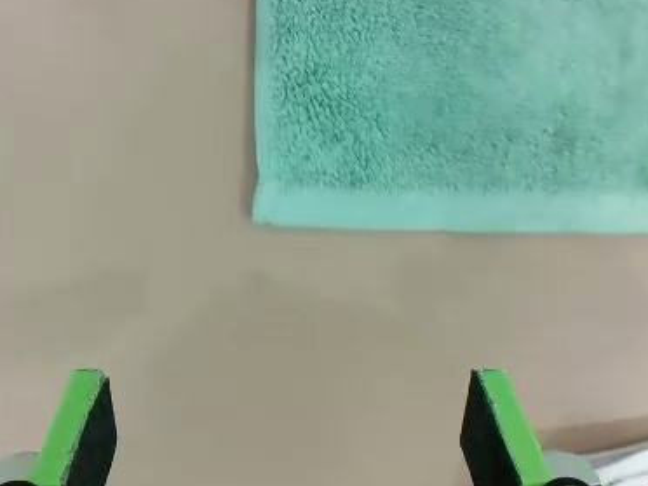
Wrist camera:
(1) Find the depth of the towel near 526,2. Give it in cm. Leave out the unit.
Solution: 23.0
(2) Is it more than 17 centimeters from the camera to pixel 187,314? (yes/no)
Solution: Yes
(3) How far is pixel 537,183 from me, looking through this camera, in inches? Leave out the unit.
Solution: 10.2
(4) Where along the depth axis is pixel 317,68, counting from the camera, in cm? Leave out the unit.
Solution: 22.7
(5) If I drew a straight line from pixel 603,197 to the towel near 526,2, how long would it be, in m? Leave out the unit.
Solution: 0.093
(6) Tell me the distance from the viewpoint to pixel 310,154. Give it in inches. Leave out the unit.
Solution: 9.5
